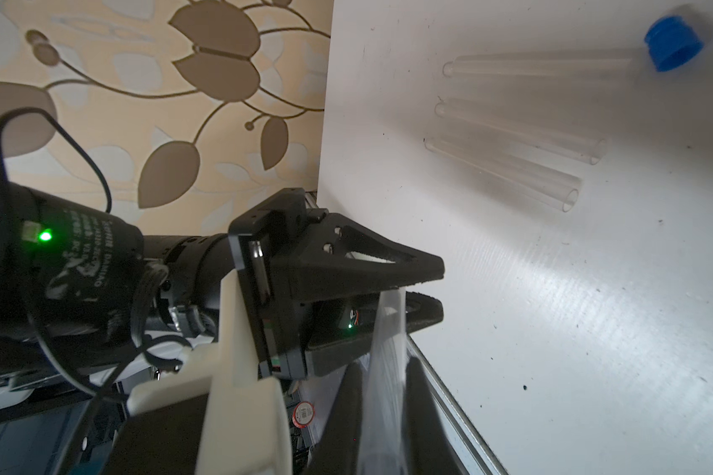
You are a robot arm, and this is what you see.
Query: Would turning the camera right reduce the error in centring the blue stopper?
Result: yes
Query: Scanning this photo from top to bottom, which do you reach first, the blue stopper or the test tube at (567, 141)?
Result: the blue stopper
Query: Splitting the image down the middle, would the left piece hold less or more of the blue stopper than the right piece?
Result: less
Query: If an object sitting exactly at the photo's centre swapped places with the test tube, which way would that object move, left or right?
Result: right
